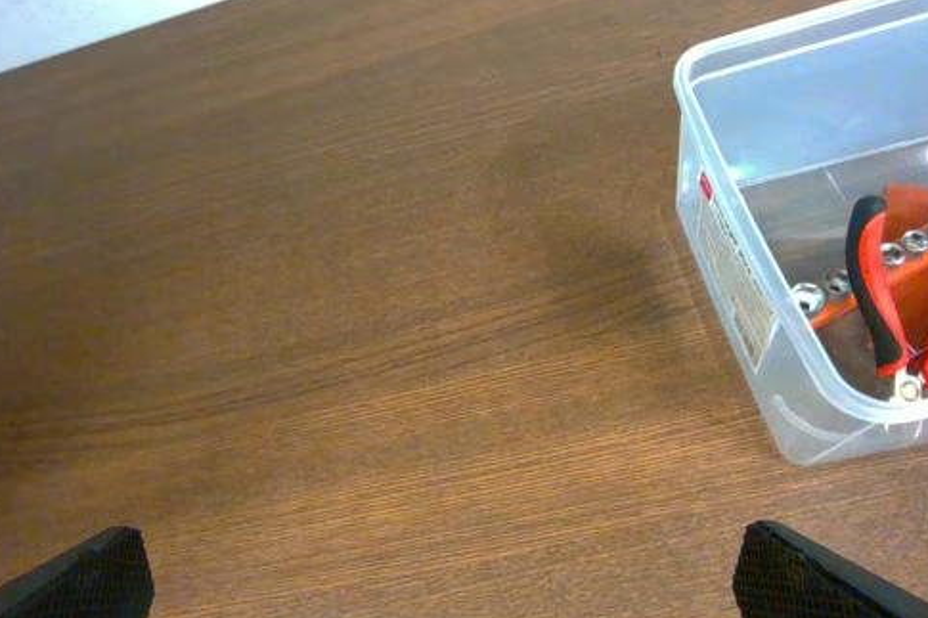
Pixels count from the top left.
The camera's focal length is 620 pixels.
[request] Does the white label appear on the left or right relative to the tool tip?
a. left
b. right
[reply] b. right
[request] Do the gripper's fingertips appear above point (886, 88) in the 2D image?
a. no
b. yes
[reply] a. no
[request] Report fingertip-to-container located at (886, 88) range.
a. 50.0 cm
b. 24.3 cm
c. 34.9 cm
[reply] c. 34.9 cm
